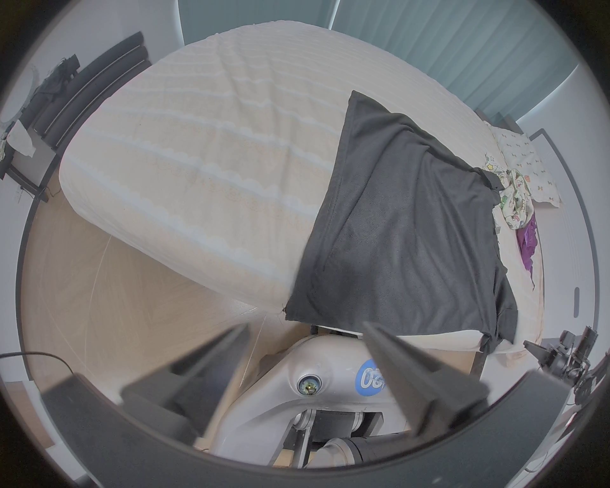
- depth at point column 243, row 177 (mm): 180
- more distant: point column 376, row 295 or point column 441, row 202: point column 441, row 202
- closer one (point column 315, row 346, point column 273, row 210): point column 273, row 210
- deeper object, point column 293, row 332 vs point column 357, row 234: point column 293, row 332
